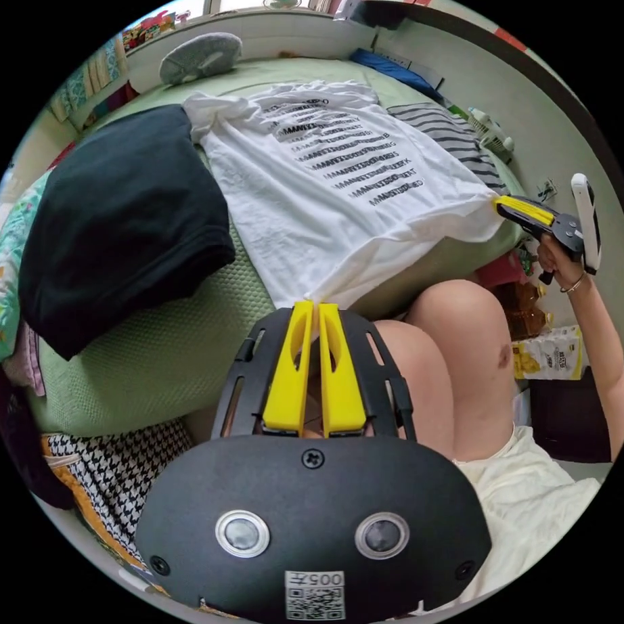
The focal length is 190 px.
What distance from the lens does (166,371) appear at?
0.798ft

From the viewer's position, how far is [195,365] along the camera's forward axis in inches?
10.19

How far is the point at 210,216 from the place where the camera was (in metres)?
0.18

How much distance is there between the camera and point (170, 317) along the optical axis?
24.5 cm

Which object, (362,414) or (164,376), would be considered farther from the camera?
(164,376)

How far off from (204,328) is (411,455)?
28.9 cm

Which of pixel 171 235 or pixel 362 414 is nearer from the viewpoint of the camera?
pixel 362 414

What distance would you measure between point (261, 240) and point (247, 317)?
0.12m

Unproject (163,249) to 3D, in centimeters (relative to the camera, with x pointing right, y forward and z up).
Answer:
(-16.8, 16.9, 7.1)

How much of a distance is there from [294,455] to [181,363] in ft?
0.95

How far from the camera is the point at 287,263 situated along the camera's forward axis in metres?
0.27

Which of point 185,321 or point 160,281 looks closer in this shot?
point 160,281

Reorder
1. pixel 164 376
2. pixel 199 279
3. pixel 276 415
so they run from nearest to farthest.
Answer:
pixel 276 415 < pixel 199 279 < pixel 164 376

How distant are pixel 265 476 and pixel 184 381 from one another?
0.978 ft

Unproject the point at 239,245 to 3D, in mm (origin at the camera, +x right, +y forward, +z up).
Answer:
(-111, 271, 102)

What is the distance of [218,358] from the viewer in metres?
0.27

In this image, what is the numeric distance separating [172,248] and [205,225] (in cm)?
4.5

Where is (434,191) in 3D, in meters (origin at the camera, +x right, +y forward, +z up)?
(0.274, 0.321, 0.271)

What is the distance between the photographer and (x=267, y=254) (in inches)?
10.58

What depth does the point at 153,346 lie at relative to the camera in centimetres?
23.4

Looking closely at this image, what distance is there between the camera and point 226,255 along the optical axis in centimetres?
20.1

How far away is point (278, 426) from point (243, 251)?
0.27m

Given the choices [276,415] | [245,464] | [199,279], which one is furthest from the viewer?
[199,279]
